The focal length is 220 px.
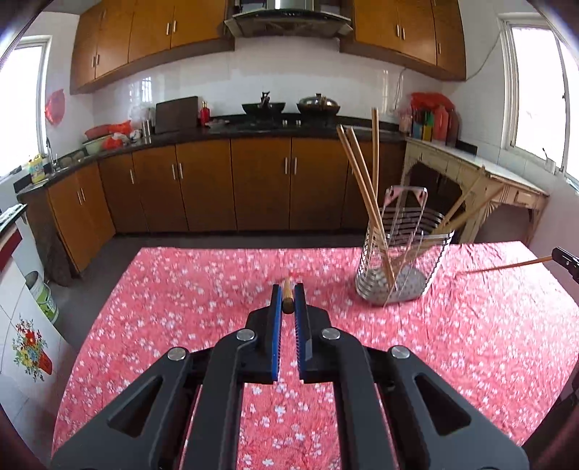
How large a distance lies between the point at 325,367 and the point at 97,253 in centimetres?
194.9

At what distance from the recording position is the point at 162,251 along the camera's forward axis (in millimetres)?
407

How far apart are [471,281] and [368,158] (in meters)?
1.157

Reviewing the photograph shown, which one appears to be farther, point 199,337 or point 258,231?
point 258,231

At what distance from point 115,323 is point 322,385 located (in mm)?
311

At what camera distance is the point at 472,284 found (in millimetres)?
340

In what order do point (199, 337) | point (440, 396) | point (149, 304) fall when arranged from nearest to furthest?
point (440, 396) → point (199, 337) → point (149, 304)

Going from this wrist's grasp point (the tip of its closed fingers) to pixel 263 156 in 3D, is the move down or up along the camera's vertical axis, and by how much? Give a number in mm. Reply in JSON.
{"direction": "up", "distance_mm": 515}

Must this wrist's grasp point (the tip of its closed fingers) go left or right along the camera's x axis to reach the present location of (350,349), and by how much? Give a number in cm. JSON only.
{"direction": "right", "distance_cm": 2.1}

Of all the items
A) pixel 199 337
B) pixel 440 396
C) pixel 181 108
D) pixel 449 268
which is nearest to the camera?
pixel 440 396

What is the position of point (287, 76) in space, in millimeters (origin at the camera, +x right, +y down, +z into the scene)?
(-9, -1282, 1472)

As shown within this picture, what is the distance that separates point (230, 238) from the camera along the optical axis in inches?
61.66

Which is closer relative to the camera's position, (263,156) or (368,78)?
(263,156)

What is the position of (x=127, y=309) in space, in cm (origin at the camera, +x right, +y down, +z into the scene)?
(-26.0, 12.0, 27.4)

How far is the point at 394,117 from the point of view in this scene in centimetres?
167.1

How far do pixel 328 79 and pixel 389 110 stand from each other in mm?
615

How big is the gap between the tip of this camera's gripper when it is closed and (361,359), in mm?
75

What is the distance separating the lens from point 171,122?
1.526m

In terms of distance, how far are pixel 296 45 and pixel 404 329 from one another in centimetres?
198.7

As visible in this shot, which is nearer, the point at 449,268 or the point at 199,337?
the point at 199,337

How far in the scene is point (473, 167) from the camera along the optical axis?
2.180ft

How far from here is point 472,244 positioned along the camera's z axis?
1.537 feet

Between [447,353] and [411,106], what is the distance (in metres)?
2.058

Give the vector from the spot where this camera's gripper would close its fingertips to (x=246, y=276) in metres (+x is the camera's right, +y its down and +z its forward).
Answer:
(-0.071, 0.036, 0.237)

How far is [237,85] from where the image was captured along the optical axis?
4.876 feet

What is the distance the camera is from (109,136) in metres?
1.342

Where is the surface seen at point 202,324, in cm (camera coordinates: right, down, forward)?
(-12.2, 12.6, 27.9)
